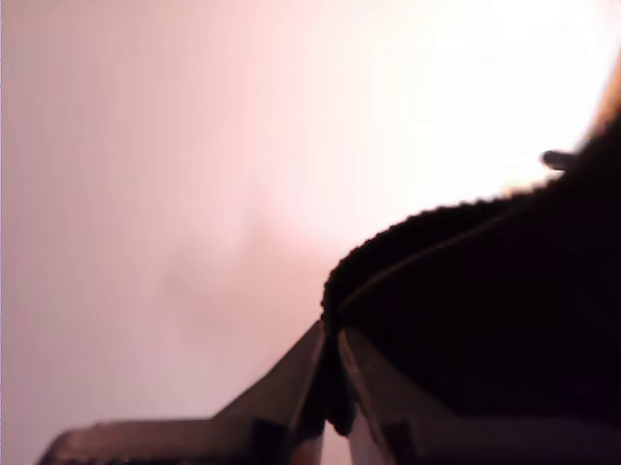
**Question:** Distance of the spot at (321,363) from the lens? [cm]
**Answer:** Roughly 11.1 cm.

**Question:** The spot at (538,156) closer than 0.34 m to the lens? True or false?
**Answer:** False.

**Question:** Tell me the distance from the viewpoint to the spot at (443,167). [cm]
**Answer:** Roughly 67.0 cm.

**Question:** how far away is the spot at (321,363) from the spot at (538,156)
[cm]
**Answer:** Roughly 71.3 cm.

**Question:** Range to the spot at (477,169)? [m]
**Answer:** Roughly 0.688 m.

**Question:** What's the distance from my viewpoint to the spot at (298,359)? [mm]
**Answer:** Roughly 103 mm.

